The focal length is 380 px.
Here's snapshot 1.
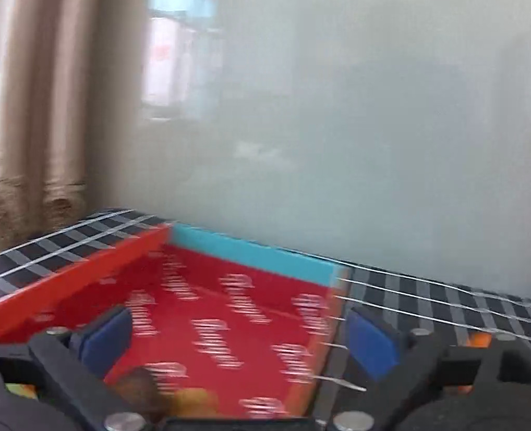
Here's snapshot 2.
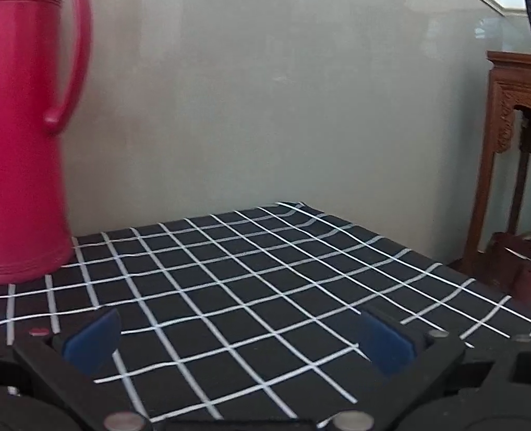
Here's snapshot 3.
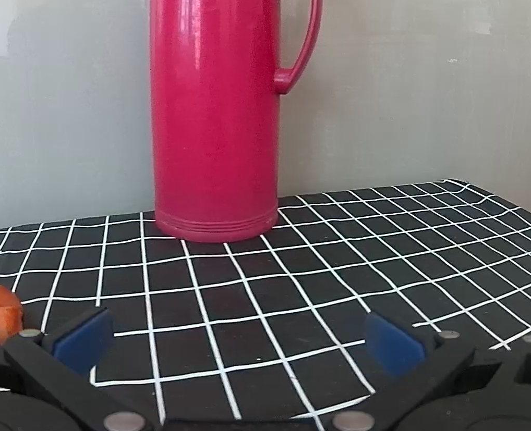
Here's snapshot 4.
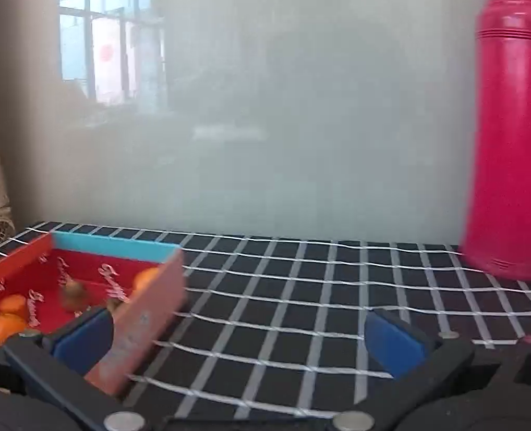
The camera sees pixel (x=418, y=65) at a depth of 460 mm.
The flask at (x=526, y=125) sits 350 mm from the camera.
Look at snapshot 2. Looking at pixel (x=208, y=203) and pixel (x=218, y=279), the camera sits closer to pixel (x=218, y=279).
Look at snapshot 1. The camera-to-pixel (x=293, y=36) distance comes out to 500 mm.
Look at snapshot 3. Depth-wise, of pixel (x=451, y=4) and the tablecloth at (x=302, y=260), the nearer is the tablecloth at (x=302, y=260).
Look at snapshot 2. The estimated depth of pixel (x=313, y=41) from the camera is 597 mm.
